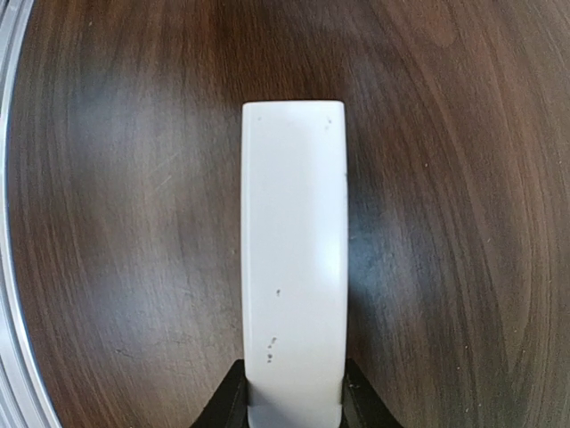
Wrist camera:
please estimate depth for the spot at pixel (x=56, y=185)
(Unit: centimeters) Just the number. 12.8
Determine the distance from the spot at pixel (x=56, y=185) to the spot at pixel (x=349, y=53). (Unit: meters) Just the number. 0.165
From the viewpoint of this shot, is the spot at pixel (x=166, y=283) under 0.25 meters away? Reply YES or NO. YES
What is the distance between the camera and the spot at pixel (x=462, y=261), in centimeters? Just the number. 12.3
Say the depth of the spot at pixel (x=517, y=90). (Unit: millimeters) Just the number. 128
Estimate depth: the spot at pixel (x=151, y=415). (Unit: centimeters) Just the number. 12.0
